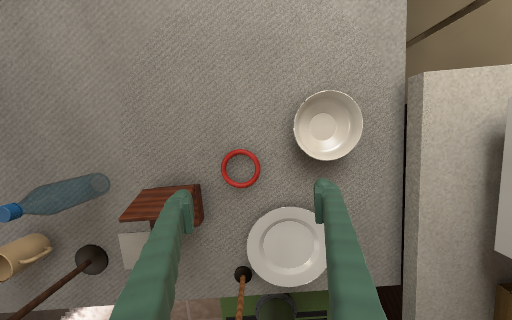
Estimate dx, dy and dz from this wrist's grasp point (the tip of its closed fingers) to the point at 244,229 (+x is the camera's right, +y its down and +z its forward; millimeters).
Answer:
(-32, 166, 357)

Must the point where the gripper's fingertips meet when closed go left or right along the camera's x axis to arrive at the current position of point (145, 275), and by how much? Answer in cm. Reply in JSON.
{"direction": "left", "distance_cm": 5.2}

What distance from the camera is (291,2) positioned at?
49.8cm

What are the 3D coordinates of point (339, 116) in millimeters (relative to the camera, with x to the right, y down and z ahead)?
(231, -120, 525)

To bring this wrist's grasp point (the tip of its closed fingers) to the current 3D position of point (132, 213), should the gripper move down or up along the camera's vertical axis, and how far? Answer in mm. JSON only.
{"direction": "down", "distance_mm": 73}

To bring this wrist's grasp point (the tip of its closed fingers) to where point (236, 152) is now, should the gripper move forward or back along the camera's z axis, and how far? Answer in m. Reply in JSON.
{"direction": "forward", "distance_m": 0.308}

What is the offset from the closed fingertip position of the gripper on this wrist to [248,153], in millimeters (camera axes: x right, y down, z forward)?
(-18, -66, 309)

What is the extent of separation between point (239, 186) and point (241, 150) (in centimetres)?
10.5

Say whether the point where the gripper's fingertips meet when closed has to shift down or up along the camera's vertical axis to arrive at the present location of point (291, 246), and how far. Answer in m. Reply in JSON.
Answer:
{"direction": "down", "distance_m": 0.219}

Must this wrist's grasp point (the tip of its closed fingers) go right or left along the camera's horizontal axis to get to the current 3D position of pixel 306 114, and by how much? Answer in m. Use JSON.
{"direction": "right", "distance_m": 0.142}

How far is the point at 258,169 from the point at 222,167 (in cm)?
10.3

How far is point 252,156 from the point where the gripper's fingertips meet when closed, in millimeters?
315

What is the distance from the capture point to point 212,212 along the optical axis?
0.578 meters

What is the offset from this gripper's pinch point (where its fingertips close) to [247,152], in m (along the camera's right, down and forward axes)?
(-0.021, -0.069, 0.308)

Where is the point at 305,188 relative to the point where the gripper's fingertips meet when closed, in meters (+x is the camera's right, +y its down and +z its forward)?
(0.151, 0.037, 0.338)

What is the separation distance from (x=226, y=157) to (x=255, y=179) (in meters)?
0.104

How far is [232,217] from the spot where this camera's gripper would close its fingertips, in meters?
0.380

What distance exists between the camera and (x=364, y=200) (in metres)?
0.571

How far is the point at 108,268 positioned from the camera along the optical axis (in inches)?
23.86

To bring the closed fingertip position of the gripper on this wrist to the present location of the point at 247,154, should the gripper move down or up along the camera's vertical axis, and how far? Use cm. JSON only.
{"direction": "up", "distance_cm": 6.3}
